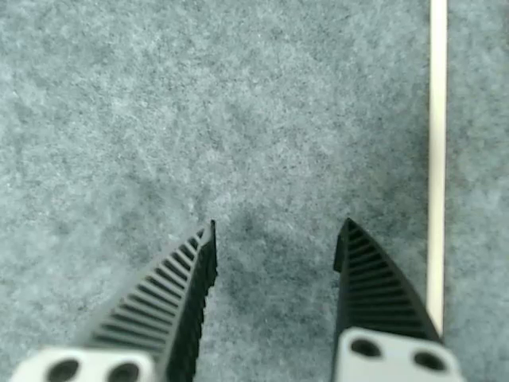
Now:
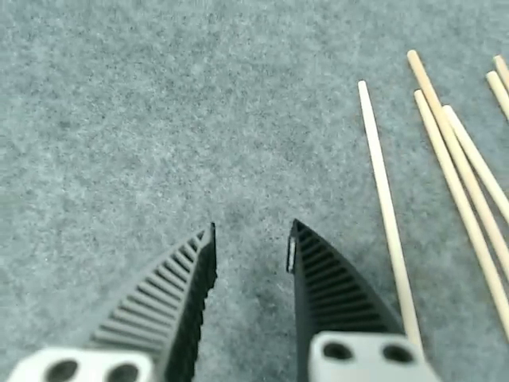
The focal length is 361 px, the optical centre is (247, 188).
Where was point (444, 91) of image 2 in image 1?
out of view
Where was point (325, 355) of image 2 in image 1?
on the gripper
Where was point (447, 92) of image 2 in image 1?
out of view
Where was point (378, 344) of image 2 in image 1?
on the gripper
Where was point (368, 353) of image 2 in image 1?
on the gripper
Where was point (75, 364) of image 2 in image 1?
on the gripper
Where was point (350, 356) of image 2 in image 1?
on the gripper
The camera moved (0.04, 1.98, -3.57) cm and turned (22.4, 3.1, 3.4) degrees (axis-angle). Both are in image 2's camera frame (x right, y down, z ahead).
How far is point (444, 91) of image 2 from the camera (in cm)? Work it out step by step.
Match in image 1: out of view, so can't triangulate
Estimated depth ≈ 21.8 cm
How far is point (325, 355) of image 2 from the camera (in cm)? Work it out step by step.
Match in image 1: it moves with the camera, so can't triangulate
Estimated depth ≈ 7.5 cm
